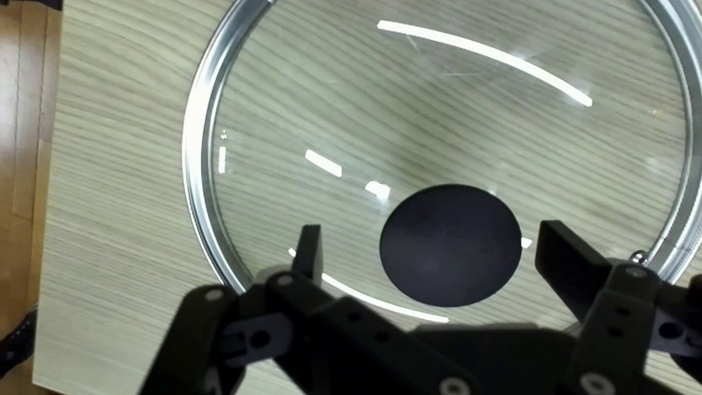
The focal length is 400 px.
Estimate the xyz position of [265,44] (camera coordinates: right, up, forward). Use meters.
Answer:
(-0.046, 0.076, 0.206)

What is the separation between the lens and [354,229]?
24.2cm

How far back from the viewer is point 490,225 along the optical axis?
15.9cm

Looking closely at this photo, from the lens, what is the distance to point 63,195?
25.0cm

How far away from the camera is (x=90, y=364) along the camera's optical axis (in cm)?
30.6

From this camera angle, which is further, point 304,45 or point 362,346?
point 304,45

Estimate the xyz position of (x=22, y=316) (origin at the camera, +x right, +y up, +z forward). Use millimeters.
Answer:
(-1113, -416, 1343)

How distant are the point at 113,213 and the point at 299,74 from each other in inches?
5.91

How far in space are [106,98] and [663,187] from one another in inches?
12.20

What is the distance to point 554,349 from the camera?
0.285 ft

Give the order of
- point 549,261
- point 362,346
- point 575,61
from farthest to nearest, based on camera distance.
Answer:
point 575,61 → point 549,261 → point 362,346

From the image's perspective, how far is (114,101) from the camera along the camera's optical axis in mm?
224

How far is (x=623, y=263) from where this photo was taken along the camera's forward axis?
0.119 meters

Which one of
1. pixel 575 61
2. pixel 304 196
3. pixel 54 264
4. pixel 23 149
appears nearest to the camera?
pixel 575 61

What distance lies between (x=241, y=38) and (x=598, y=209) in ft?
0.700

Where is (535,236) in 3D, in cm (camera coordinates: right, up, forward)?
(10.5, -2.5, 23.3)

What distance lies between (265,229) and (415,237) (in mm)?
115

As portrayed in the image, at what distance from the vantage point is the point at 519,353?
86 mm

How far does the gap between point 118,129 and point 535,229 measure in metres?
0.247

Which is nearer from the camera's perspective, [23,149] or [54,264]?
[54,264]

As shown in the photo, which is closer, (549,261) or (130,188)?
(549,261)

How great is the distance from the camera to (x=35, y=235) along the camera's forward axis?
3.981 ft
